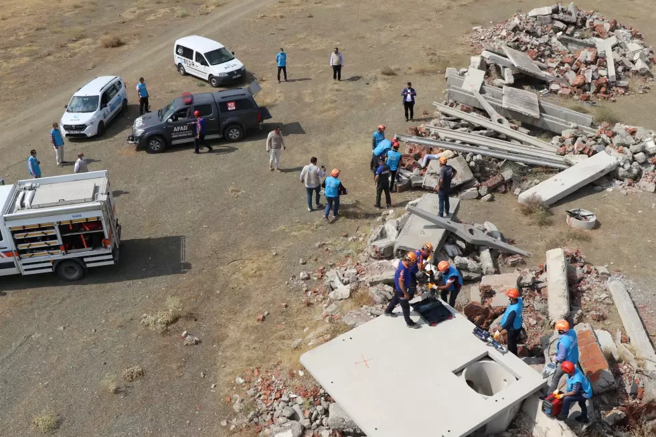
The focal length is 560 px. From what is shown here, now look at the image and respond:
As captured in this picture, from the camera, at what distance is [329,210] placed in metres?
14.9

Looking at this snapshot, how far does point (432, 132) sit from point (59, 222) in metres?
11.2

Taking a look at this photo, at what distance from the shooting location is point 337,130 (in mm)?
20301

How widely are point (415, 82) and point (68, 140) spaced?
13.7 meters

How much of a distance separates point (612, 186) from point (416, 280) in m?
8.01

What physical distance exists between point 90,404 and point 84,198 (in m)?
4.75

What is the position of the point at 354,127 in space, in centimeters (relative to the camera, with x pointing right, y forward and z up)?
(94, 2035, 327)

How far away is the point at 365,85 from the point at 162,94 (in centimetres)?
852

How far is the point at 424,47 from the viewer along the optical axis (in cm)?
2711

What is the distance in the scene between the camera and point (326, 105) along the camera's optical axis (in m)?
22.2

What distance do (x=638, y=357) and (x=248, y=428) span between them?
22.5 feet

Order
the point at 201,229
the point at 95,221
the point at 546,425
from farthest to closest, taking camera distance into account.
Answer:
the point at 201,229, the point at 95,221, the point at 546,425

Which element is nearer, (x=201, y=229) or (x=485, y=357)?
(x=485, y=357)

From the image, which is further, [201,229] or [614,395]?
[201,229]

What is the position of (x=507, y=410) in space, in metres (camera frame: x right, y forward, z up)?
(2.68, 8.49, -2.88)

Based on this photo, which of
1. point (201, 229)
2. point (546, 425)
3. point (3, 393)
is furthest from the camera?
point (201, 229)

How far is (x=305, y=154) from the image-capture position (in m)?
18.9

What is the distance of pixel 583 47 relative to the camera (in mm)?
24166

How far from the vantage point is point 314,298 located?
1238 centimetres

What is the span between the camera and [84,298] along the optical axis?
12.8 meters

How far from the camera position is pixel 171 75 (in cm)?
2552

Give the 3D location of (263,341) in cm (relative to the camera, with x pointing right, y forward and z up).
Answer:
(-131, 1131, -248)

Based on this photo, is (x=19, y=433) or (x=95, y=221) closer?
(x=19, y=433)
